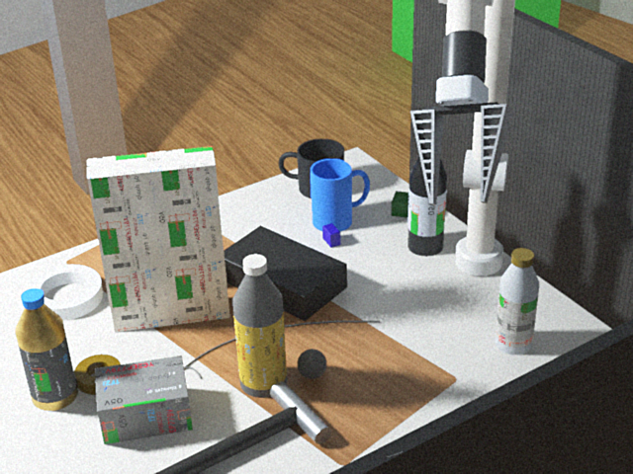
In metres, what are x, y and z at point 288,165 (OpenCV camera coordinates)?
(-0.093, -0.236, 3.490)

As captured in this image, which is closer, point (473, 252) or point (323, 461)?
point (323, 461)

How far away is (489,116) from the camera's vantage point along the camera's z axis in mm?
1184

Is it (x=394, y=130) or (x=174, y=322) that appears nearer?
(x=174, y=322)

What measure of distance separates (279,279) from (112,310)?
0.26 meters

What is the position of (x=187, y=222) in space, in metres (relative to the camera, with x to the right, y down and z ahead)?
(-0.185, -0.021, 1.522)

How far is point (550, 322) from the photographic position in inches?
63.14

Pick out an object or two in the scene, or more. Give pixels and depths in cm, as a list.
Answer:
- bottle (259, 330): 141.5 cm

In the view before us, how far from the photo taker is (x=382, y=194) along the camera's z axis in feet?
6.27

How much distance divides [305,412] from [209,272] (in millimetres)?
280

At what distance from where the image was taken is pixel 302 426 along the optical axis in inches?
55.80

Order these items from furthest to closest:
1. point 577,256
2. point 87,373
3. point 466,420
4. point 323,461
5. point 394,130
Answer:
point 394,130
point 577,256
point 87,373
point 323,461
point 466,420

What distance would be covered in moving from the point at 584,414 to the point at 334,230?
2.025 feet

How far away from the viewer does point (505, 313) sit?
1511mm

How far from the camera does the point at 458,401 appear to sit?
57.84 inches

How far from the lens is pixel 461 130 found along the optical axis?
6.501ft

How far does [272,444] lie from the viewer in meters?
1.41

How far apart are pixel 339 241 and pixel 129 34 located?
112.90 inches
